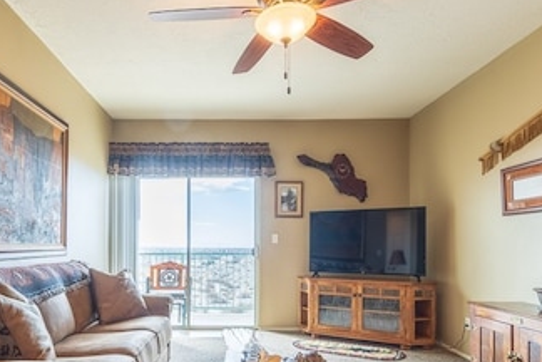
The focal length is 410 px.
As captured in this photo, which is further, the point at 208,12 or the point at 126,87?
the point at 126,87

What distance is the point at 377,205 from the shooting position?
5.12m

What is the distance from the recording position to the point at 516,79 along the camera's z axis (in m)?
3.56

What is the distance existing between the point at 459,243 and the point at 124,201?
3630mm

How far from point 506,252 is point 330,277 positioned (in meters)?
1.69

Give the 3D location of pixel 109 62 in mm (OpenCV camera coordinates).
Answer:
(-1378, -958, 3505)

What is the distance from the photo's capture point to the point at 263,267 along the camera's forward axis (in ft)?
16.1

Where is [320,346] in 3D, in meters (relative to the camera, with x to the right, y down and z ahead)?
(0.48, 1.68, 4.01)

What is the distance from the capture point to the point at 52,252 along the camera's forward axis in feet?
10.3

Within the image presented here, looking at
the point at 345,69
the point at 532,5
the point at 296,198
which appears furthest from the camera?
the point at 296,198

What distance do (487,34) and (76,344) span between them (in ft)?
11.6

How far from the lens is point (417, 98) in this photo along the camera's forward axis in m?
4.69

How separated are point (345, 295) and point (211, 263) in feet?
6.07

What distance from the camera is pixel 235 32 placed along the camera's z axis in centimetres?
312

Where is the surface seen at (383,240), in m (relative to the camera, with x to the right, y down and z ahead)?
(1.13, 0.66, 4.37)

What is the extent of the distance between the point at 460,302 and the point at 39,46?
4253 mm

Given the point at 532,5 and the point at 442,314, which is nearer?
the point at 532,5

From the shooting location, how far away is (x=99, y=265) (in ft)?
14.0

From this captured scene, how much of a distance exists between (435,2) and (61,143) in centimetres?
291

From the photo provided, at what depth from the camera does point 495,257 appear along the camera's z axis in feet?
11.8

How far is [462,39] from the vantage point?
3.45 metres

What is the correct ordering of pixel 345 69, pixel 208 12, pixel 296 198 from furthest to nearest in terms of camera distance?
pixel 296 198
pixel 345 69
pixel 208 12
